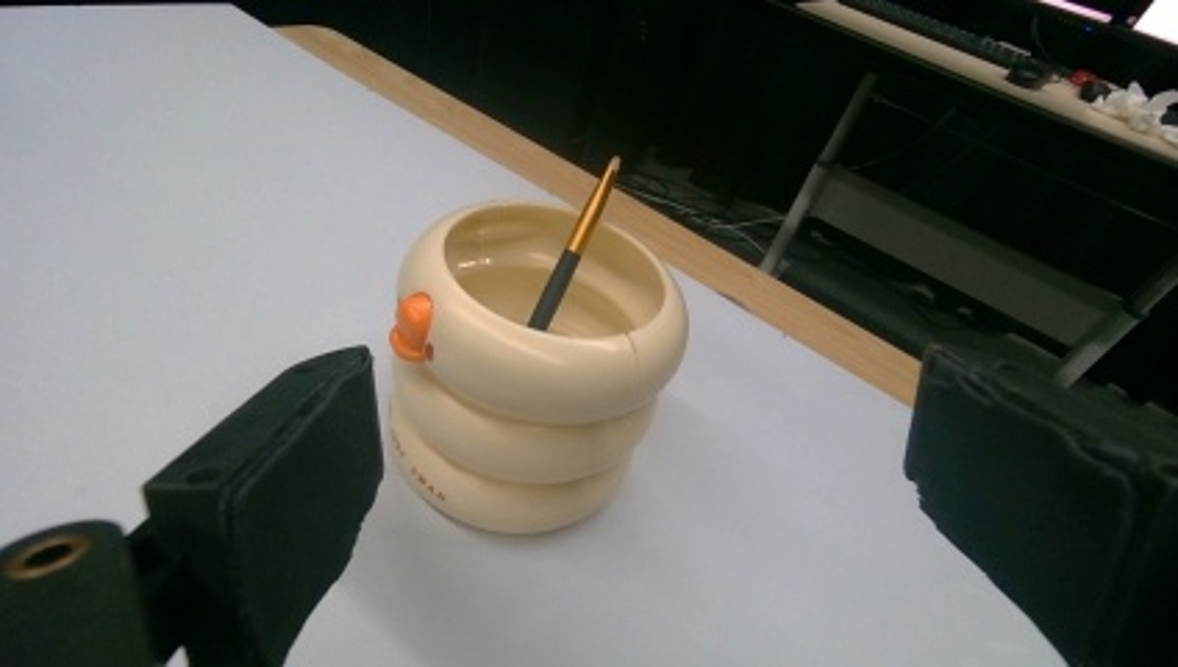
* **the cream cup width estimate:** 0.09 m.
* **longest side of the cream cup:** 0.13 m.
